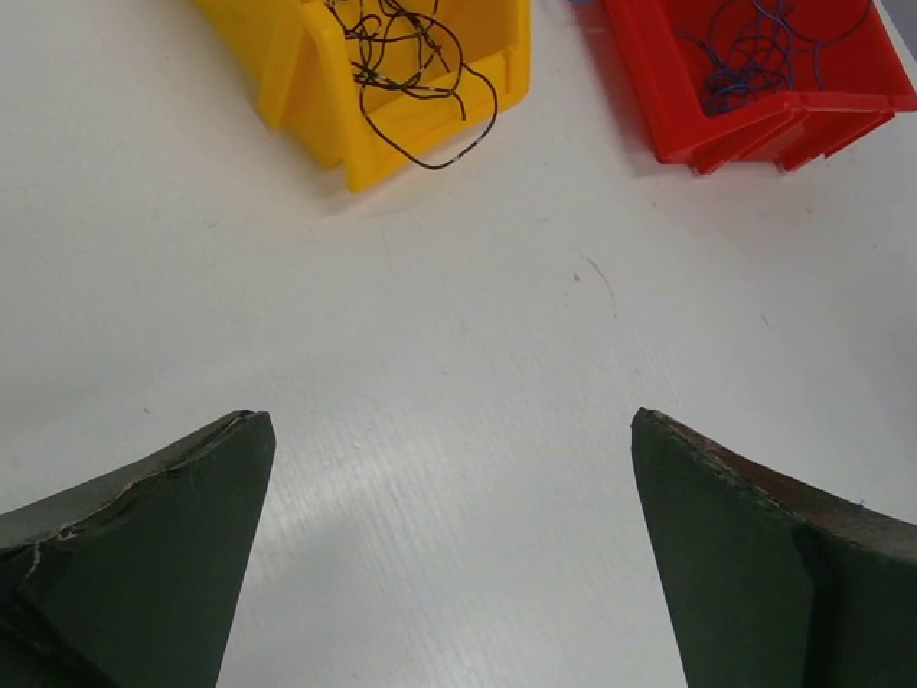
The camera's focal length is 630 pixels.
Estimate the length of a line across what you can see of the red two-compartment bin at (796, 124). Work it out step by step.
Real size ~ 17.7 cm
Edges: (633, 84), (910, 84)
Size in the image = 910 - 633 = 277 px
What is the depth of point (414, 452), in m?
0.27
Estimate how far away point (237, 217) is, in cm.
26.5
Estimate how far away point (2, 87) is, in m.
0.24
